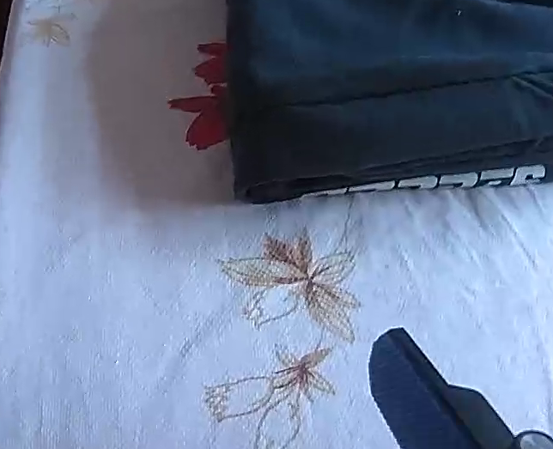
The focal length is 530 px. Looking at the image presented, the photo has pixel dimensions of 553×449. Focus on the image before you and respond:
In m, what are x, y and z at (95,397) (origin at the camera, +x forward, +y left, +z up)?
(0.184, 0.066, -0.067)

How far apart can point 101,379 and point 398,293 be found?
0.128 metres

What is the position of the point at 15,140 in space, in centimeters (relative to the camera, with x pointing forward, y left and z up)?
(24.3, 13.2, 4.3)

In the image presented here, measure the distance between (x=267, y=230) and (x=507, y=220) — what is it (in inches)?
4.90

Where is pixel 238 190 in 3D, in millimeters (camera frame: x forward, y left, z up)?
(220, 16, 14)

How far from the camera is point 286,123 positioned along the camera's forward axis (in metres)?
0.212

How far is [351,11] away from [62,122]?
158 millimetres

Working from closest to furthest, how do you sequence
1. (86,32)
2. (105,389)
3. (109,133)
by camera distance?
(105,389), (109,133), (86,32)

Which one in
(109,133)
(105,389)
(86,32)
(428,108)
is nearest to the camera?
(105,389)

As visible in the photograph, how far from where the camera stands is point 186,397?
0.624 ft

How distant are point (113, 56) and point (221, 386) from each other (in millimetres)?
196

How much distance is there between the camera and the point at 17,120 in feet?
0.820

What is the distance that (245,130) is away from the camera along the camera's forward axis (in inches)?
8.56

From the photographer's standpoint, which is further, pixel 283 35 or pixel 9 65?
pixel 9 65

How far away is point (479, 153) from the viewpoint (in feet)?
0.752

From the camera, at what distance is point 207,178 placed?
0.801 feet

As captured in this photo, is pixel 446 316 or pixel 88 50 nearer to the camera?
pixel 446 316

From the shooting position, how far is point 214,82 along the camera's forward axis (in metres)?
0.278

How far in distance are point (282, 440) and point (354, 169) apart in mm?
112

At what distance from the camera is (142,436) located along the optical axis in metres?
0.180

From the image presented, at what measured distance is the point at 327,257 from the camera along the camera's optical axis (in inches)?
9.04

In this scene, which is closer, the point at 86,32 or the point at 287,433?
the point at 287,433
